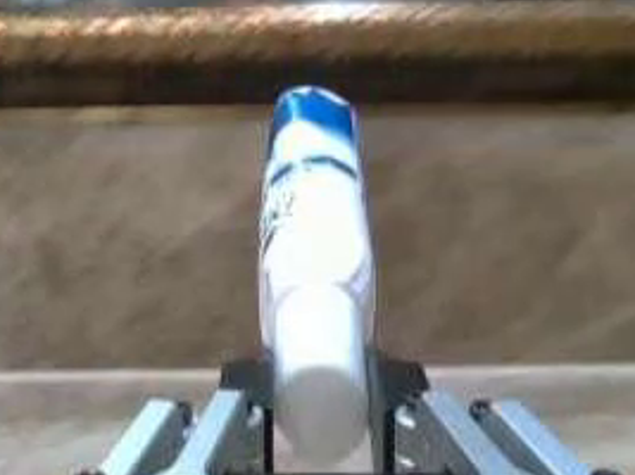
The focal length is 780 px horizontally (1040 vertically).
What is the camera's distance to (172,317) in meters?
0.50

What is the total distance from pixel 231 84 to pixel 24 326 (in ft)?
0.59

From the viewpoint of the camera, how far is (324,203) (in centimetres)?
24.3

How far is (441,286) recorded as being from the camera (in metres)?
0.50

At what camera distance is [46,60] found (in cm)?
45.9

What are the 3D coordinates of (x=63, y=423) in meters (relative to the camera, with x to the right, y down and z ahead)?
(-0.149, 0.081, 0.455)

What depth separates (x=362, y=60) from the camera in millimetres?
466

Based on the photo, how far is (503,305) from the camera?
50.6 centimetres

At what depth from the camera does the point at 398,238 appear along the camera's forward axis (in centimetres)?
49.5

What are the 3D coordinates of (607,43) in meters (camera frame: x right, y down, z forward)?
(0.172, -0.087, 0.464)

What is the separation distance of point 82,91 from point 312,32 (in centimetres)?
14.5

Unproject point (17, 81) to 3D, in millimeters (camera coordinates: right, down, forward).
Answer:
(-185, -71, 465)

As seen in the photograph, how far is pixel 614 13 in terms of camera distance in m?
0.46

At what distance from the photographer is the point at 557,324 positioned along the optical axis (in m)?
0.51

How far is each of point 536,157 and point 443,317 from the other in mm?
95

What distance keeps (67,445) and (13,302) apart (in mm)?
97

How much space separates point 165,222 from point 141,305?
0.145 ft

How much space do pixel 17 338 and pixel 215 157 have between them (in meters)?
0.16
